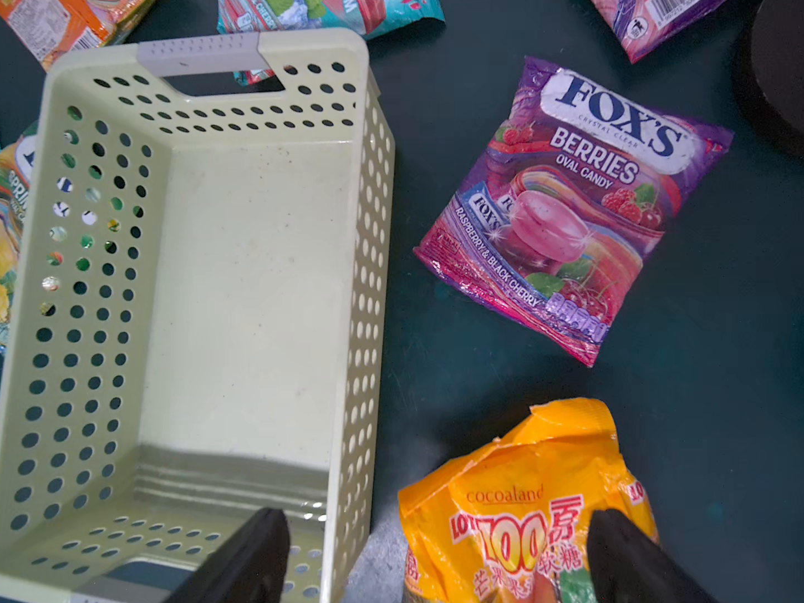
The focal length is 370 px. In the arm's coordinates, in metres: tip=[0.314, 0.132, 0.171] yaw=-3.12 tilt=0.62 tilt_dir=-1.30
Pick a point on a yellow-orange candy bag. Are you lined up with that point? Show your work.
Yellow-orange candy bag: pixel (494, 517)
Going straight down, the gripper lands at: (471, 434)
Gap right in the image: about 0.014 m
Gap up in the image: about -0.032 m
Image right, in the arm's axes = (cos(yaw), sin(yaw)) = (cos(-3.12), sin(-3.12)) = (-1.000, -0.022)
Image up, in the arm's axes = (-sin(yaw), cos(yaw)) = (0.022, -1.000)
Move = gap right * image right + gap up * image up = 0.014 * (-1.000, -0.022) + (-0.032) * (0.022, -1.000) = (-0.015, 0.032) m
Goal = tip + move = (0.314, 0.132) + (-0.015, 0.032) = (0.299, 0.164) m
Distance to move = sqrt((-0.015)^2 + 0.032^2) = 0.035 m
Lined up (within 0.02 m)? 0.035 >= 0.02, so no
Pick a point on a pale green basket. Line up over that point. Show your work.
Pale green basket: pixel (187, 406)
Going straight down, the gripper lands at: (471, 434)
Gap right in the image: about -0.217 m
Gap up in the image: about 0.012 m
Image right, in the arm's axes = (cos(yaw), sin(yaw)) = (cos(-3.12), sin(-3.12)) = (-1.000, -0.022)
Image up, in the arm's axes = (-sin(yaw), cos(yaw)) = (0.022, -1.000)
Move = gap right * image right + gap up * image up = -0.217 * (-1.000, -0.022) + 0.012 * (0.022, -1.000) = (0.217, -0.007) m
Goal = tip + move = (0.314, 0.132) + (0.217, -0.007) = (0.531, 0.125) m
Distance to move = sqrt(0.217^2 + (-0.007)^2) = 0.217 m
Already lined up (within 0.02 m)? 0.217 >= 0.02, so no
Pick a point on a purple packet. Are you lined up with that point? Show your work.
Purple packet: pixel (542, 238)
Going straight down, the gripper lands at: (471, 434)
Gap right in the image: about 0.047 m
Gap up in the image: about 0.118 m
Image right, in the arm's axes = (cos(yaw), sin(yaw)) = (cos(-3.12), sin(-3.12)) = (-1.000, -0.022)
Image up, in the arm's axes = (-sin(yaw), cos(yaw)) = (0.022, -1.000)
Move = gap right * image right + gap up * image up = 0.047 * (-1.000, -0.022) + 0.118 * (0.022, -1.000) = (-0.044, -0.119) m
Goal = tip + move = (0.314, 0.132) + (-0.044, -0.119) = (0.270, 0.013) m
Distance to move = sqrt((-0.044)^2 + (-0.119)^2) = 0.127 m
Lined up (within 0.02 m)? 0.127 >= 0.02, so no
